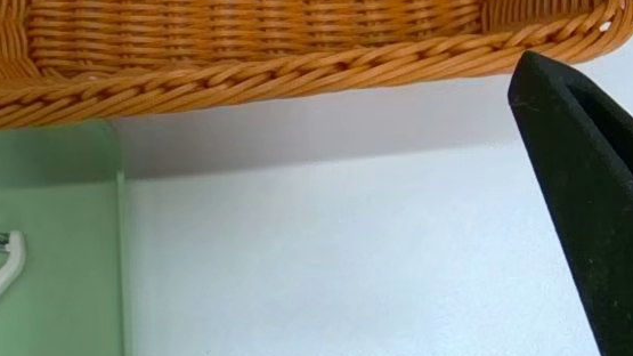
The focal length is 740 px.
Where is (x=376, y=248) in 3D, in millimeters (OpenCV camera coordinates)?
(25, 31, 352)

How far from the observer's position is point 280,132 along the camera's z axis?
0.362 m

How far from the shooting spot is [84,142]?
35.4 cm

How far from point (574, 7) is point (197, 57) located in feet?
0.533

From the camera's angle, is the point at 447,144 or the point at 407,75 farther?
the point at 447,144

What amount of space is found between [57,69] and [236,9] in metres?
0.094

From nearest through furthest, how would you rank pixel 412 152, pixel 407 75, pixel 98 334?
1. pixel 407 75
2. pixel 98 334
3. pixel 412 152

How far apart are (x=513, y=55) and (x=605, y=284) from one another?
19.0cm

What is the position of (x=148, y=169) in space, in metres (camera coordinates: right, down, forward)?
(-0.082, -0.004, 0.355)

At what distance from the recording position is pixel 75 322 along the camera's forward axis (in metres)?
0.335

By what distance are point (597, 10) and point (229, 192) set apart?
170 mm

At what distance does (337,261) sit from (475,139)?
86 millimetres

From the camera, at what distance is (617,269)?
3.83 inches

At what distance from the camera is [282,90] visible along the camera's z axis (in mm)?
275

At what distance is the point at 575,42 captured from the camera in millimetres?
283

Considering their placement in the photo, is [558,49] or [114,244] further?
[114,244]

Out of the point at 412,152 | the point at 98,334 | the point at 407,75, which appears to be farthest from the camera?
the point at 412,152

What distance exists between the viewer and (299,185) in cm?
35.7

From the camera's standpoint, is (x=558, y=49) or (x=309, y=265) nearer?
(x=558, y=49)

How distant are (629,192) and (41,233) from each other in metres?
0.301

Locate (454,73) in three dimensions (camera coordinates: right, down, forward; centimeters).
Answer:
(4.8, -3.8, 28.0)

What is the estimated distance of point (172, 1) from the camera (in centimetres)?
35.8

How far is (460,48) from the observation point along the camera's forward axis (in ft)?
0.918
